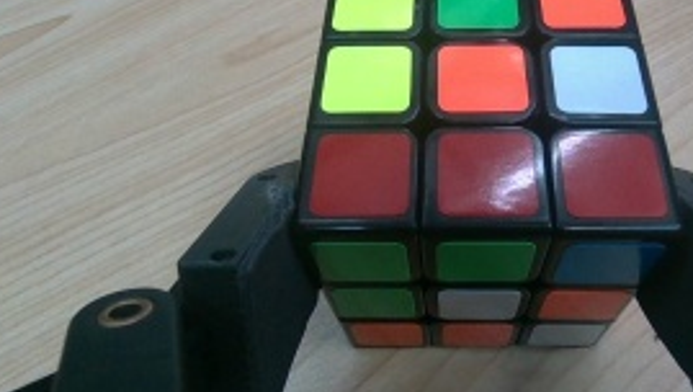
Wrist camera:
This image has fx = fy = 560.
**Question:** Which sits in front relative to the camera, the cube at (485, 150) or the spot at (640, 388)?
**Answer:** the cube at (485, 150)

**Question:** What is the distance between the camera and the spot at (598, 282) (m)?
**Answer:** 0.078 m

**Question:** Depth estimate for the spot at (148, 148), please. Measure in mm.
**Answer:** 166 mm

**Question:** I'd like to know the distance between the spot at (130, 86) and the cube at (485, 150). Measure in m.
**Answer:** 0.137 m

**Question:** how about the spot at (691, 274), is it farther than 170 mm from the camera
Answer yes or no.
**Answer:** no

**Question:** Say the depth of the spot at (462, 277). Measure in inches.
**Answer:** 3.2 in

